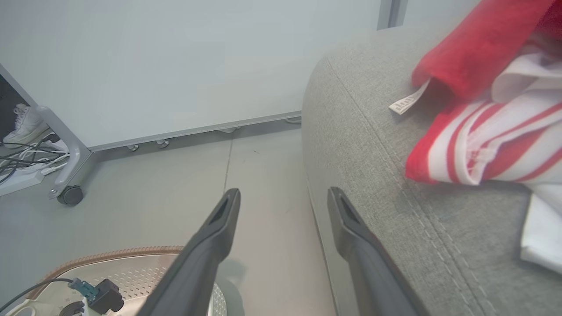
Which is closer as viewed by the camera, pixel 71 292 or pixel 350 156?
pixel 350 156

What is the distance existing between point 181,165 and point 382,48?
26.12 inches

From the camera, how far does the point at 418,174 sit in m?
0.108

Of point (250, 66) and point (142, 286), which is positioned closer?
point (142, 286)

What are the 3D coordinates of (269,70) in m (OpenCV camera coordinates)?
(-0.034, -0.299, 0.607)

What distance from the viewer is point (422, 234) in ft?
0.399

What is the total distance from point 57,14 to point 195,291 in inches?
29.15

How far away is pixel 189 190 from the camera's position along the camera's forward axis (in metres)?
0.636

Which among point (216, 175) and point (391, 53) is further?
point (216, 175)

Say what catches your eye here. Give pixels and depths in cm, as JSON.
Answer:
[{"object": "small white tag", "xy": [406, 103], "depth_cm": 16.2}]

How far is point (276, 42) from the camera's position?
0.556 m

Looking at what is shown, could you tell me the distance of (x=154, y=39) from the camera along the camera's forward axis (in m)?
0.519

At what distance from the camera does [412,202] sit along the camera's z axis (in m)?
0.132

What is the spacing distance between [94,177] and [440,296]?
3.193 ft

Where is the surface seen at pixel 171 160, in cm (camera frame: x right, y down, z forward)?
(-38.1, -5.3, 74.5)

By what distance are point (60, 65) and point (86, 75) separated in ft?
0.192

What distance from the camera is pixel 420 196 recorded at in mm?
129

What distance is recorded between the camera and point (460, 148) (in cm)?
9.7
